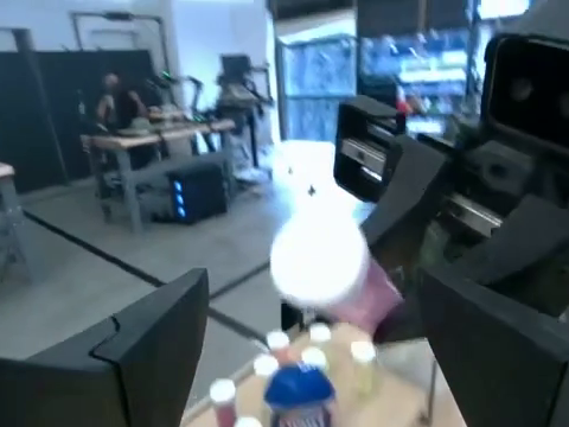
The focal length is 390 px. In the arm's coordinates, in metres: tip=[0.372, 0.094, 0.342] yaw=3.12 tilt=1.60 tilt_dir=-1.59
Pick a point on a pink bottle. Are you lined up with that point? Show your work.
Pink bottle: pixel (338, 279)
Going straight down, the gripper lands at: (311, 284)
Gap right in the image ≈ 0.006 m
Gap up in the image ≈ -0.005 m
Image right, in the arm's axes = (cos(yaw), sin(yaw)) = (cos(3.12), sin(3.12)) = (-1.000, 0.022)
Image up, in the arm's axes = (-sin(yaw), cos(yaw)) = (-0.022, -1.000)
Move = gap right · image right + gap up · image up = 0.006 · (-1.000, 0.022) + (-0.005) · (-0.022, -1.000) = (-0.006, 0.005) m
New position = tip + move = (0.372, 0.094) + (-0.006, 0.005) = (0.366, 0.099) m
Length of the move = √((-0.006)² + 0.005²) = 0.008 m
Lined up (within 0.02 m)? 0.008 < 0.02, so yes
